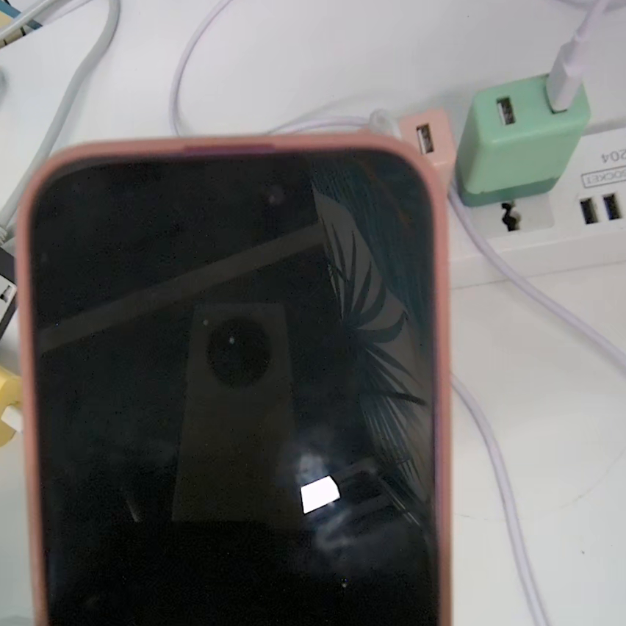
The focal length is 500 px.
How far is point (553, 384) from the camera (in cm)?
24.0
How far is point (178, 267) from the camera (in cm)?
8.1
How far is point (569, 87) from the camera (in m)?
0.18
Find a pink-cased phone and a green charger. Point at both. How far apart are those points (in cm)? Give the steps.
Pink-cased phone: pixel (195, 147), depth ≈ 8.1 cm
Green charger: pixel (519, 141), depth ≈ 19.6 cm
Offset across the image ≈ 12.9 cm
Depth offset = 19.6 - 8.1 = 11.5 cm
Total distance = sqrt(offset across the image^2 + depth offset^2) = sqrt(12.9^2 + 11.5^2) = 17.3 cm
